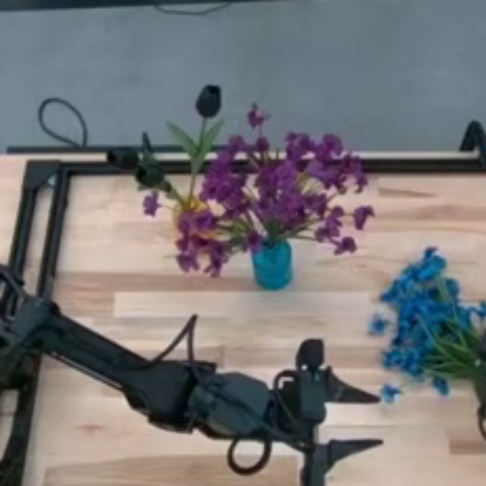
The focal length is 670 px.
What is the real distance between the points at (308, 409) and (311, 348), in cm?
10.4
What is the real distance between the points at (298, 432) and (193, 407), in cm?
12.2
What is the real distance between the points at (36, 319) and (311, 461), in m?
0.331
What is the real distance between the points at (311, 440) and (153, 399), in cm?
18.8
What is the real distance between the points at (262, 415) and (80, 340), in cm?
21.9
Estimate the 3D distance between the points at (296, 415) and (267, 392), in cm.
6.5
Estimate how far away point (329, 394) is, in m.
0.824
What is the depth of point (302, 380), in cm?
73.2
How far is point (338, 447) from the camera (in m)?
0.765
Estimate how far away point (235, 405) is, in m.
0.690
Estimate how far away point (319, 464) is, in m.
0.744
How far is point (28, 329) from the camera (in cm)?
66.4
